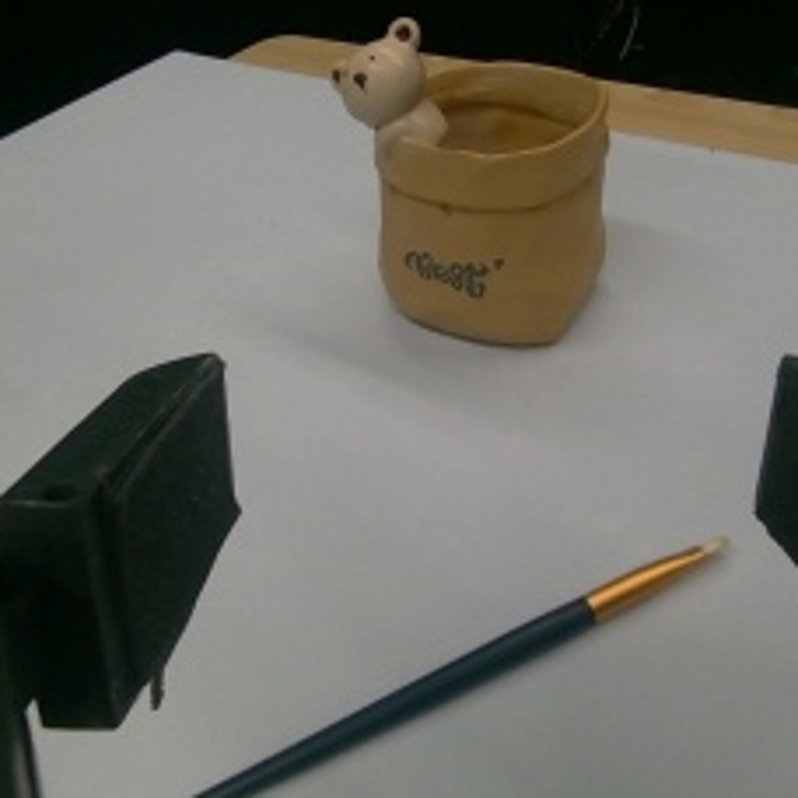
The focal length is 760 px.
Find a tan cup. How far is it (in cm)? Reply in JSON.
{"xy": [491, 197], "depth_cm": 23.2}
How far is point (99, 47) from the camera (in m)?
0.693
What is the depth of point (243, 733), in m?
0.186
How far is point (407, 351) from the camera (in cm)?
28.3
